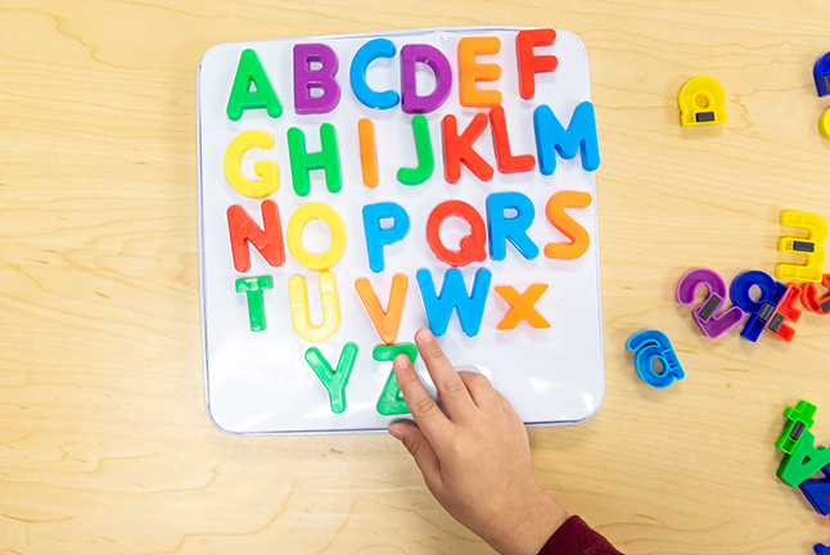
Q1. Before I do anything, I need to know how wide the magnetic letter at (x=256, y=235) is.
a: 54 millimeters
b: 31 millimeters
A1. b

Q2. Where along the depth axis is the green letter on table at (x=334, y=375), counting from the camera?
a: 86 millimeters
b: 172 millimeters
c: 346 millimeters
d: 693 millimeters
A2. c

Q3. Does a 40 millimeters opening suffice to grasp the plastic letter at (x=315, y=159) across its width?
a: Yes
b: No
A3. a

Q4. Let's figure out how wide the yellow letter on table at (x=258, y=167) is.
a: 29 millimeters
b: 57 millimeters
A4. a

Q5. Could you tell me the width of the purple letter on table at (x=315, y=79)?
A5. 22 millimeters

